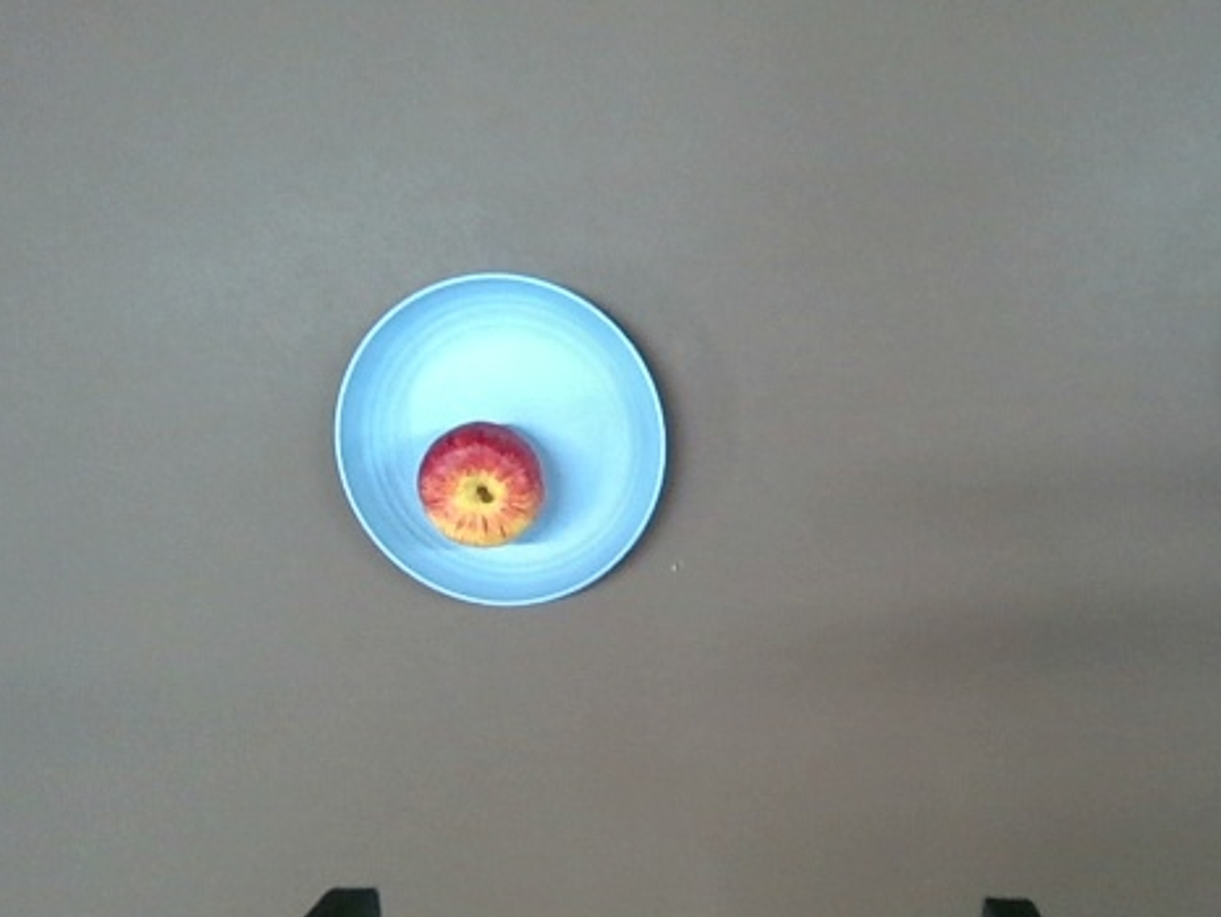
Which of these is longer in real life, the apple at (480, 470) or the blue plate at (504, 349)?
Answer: the blue plate
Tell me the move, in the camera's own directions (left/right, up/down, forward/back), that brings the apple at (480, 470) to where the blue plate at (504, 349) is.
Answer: 0 centimeters right / 8 centimeters up / 4 centimeters forward
